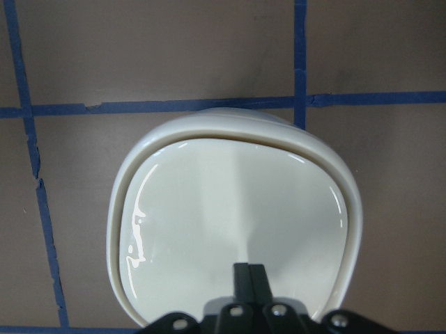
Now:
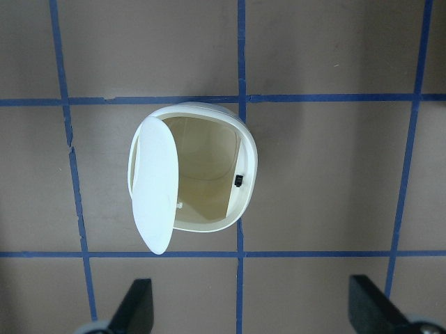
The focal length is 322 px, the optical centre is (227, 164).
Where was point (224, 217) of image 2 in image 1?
hidden
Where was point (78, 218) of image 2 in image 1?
[53, 280]
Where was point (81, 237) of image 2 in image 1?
[60, 307]
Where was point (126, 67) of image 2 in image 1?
[117, 55]
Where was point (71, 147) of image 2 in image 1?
[39, 179]
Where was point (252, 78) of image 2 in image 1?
[317, 69]
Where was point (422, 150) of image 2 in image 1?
out of view
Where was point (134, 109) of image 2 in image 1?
[130, 121]
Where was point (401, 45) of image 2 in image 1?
out of view
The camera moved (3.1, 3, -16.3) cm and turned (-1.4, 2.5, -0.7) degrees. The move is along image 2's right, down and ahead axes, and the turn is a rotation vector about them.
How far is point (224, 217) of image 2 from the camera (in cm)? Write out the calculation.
Match in image 1: hidden, so can't triangulate
Estimated depth: about 35.2 cm
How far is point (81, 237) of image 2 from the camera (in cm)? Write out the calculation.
Match in image 1: (60, 307)
Lens distortion: small
Corrected for the turn = (60, 307) rotated by (1.4, -2.5, 0.7) degrees = (42, 299)
Shift in y = 299 - 237 = 62 px
Pixels from centre = 299 - 164 = 135 px
Depth = (focal length * move down - pixels from centre * move ahead) / shift = (322 * 3 - 135 * (-16.3)) / 62 = (966 - (-2200.5)) / 62 = 3166.5 / 62 = 51.1 cm
